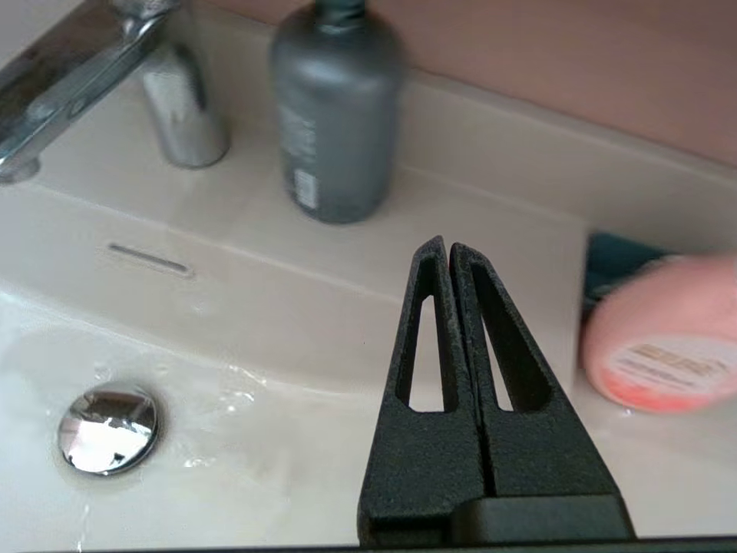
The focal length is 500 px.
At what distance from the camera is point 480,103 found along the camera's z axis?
31.4 cm

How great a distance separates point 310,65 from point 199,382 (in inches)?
10.34

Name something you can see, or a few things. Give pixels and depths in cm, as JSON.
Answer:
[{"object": "chrome drain plug", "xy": [107, 428], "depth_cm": 38.2}, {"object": "pink soap dispenser", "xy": [691, 331], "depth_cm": 25.8}, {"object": "sink basin", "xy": [246, 323], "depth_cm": 37.8}]

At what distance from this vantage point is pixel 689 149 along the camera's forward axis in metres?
0.302

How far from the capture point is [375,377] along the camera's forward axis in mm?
372

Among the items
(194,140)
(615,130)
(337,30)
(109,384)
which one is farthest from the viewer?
(109,384)

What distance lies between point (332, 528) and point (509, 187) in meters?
0.273

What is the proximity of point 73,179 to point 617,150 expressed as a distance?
15.12 inches

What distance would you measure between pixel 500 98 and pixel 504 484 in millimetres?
295

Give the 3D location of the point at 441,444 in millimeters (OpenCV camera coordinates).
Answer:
(11, 26, 75)

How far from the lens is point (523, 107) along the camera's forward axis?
312mm

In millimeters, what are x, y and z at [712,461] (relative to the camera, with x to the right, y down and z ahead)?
(247, 133, 329)

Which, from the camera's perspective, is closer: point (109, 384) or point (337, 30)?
point (337, 30)

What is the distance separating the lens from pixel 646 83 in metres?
0.280

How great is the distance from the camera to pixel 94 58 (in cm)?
26.2

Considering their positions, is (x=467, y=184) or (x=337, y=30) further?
(x=467, y=184)

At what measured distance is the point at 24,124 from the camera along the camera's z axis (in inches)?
9.28

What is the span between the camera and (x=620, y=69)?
0.279 m
